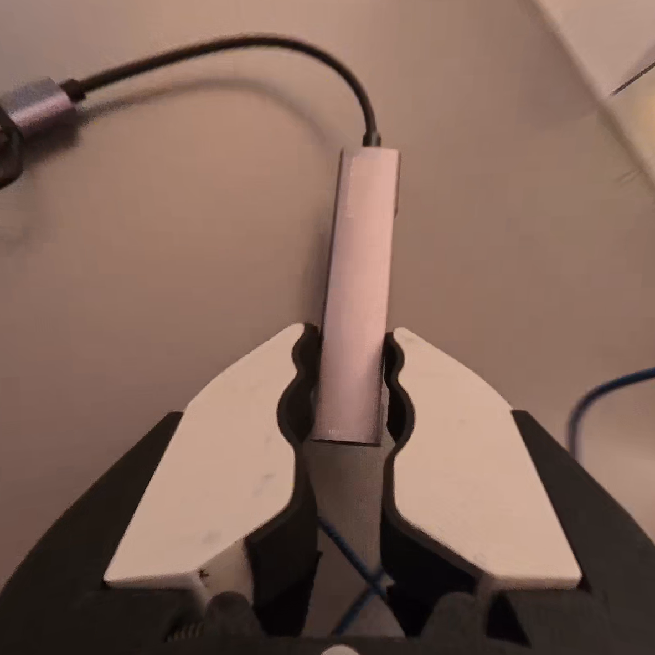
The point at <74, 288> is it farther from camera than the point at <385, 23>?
No
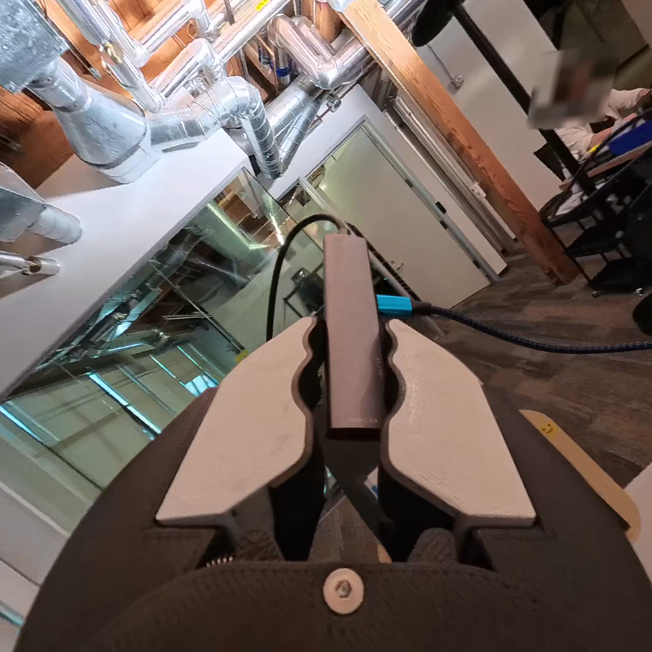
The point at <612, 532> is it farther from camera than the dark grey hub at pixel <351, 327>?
No
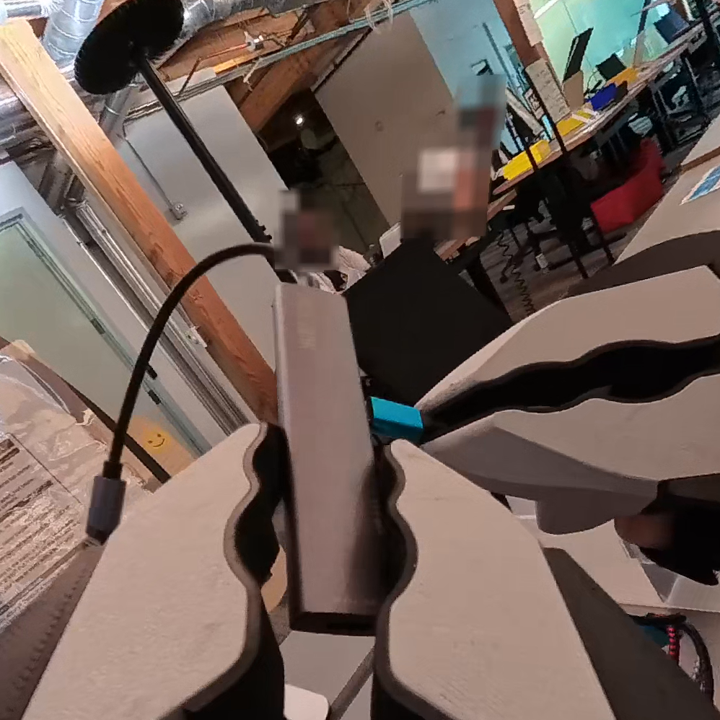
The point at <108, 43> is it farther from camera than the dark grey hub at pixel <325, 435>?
Yes
